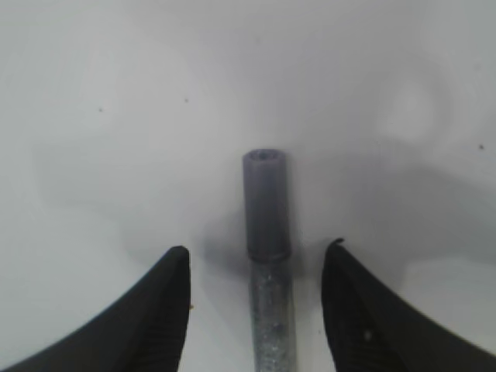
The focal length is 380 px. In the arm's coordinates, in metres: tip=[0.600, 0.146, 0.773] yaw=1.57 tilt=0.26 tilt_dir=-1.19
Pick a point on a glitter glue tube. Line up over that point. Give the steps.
Glitter glue tube: pixel (267, 256)
Going straight down, the gripper lands at: (255, 273)
Gap right in the image ≈ 0.004 m
Gap up in the image ≈ 0.011 m
Image right, in the arm's axes = (cos(yaw), sin(yaw)) = (cos(1.57), sin(1.57)) = (0.001, 1.000)
Image up, in the arm's axes = (-sin(yaw), cos(yaw)) = (-1.000, 0.001)
Move = gap right · image right + gap up · image up = 0.004 · (0.001, 1.000) + 0.011 · (-1.000, 0.001) = (-0.011, 0.004) m
Goal = tip + move = (0.600, 0.146) + (-0.011, 0.004) = (0.589, 0.150) m
Distance to move = √((-0.011)² + 0.004²) = 0.012 m
Already lined up (within 0.02 m)? 0.012 < 0.02, so yes
